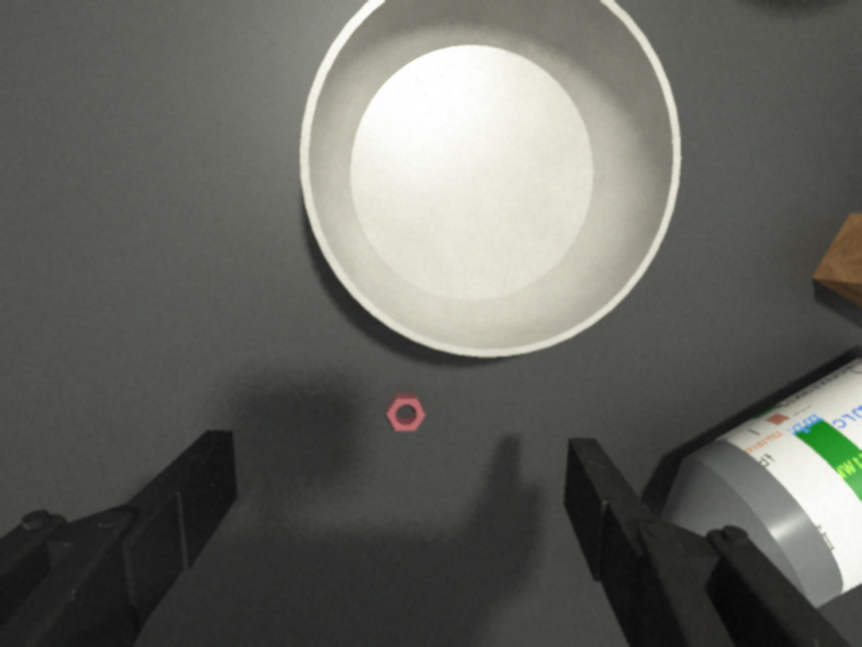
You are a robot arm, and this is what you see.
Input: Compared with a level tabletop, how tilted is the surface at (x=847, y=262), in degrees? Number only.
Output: 90
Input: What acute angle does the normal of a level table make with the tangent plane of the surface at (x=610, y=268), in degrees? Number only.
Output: 11
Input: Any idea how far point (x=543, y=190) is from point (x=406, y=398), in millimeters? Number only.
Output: 93
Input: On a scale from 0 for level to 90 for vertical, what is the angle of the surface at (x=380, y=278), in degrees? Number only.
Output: 62
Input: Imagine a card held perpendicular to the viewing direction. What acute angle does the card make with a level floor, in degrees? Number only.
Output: 12
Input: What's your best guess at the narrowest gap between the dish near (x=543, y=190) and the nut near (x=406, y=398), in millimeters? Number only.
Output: 32
